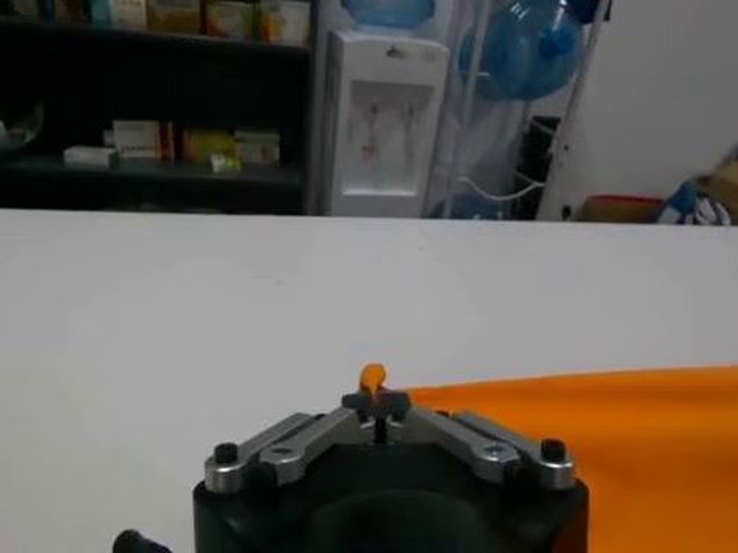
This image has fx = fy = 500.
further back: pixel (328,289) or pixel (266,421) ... pixel (328,289)
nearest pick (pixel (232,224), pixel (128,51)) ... pixel (232,224)
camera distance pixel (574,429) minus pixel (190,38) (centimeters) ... -104.2
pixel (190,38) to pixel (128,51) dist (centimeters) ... 34.0
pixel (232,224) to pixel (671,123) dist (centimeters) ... 211.7
